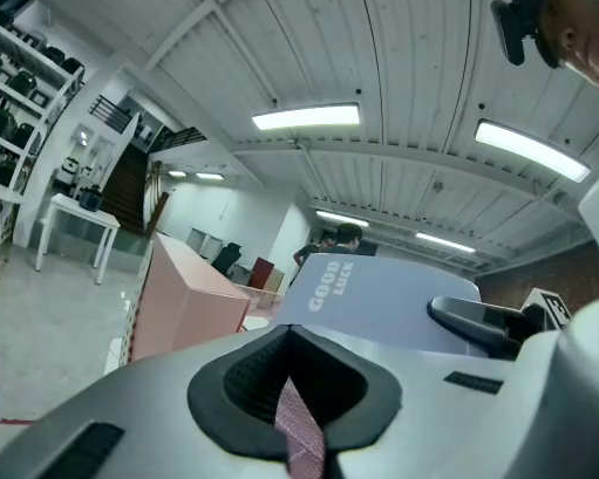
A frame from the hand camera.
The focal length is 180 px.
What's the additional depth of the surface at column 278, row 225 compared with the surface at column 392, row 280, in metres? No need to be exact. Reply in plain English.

Estimated 3.5 meters.

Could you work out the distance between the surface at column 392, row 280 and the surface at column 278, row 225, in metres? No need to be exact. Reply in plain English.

It comes to 3.6 meters.

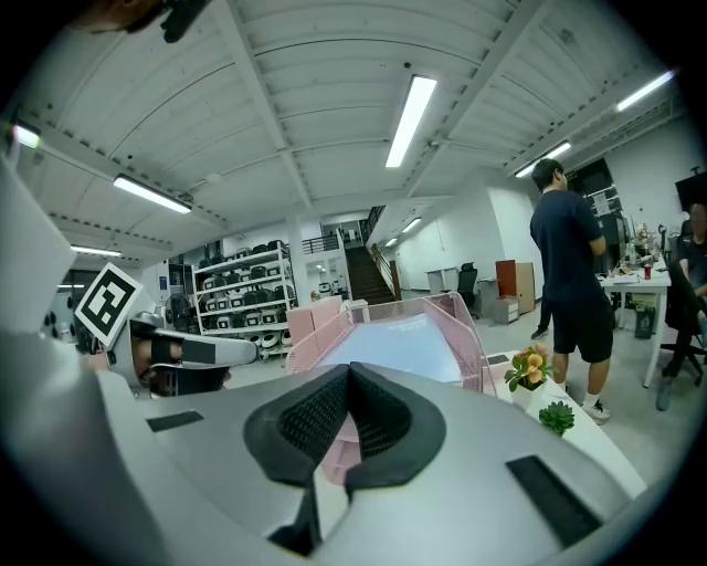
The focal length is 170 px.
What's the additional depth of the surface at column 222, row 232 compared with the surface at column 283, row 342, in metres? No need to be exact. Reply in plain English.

Estimated 0.6 meters.

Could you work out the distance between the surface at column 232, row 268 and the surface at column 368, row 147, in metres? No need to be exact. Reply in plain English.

It comes to 3.3 meters.

